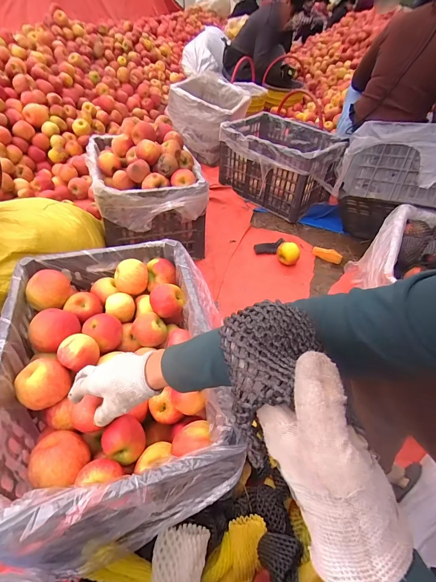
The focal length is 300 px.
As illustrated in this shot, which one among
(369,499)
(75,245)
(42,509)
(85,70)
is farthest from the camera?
(85,70)

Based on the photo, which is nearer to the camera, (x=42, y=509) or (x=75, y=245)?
(x=42, y=509)

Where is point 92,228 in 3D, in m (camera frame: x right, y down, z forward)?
(-0.385, -0.191, 0.930)

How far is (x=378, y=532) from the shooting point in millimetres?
147

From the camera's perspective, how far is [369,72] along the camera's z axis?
1.38 metres

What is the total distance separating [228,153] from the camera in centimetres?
143.9

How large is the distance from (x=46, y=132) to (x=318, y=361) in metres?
1.78

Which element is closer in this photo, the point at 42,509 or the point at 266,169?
the point at 42,509

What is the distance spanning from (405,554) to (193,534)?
0.43 metres

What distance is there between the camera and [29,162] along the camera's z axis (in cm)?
139.1

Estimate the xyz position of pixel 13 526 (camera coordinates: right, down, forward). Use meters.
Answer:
(-0.213, 0.245, 0.315)

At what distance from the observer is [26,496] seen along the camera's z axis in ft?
1.13

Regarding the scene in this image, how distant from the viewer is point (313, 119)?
6.838ft

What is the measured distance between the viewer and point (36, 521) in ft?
1.05

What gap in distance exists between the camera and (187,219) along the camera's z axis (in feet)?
3.34

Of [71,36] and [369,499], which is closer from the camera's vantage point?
[369,499]

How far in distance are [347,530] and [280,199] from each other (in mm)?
1380

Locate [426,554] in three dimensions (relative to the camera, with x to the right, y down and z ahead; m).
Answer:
(0.307, 0.386, 0.445)

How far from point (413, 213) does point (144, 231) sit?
85.1cm

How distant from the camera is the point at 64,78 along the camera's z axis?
1726mm

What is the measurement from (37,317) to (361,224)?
3.995 ft

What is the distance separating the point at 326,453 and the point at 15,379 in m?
0.52

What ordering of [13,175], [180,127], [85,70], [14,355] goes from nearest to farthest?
[14,355], [13,175], [180,127], [85,70]
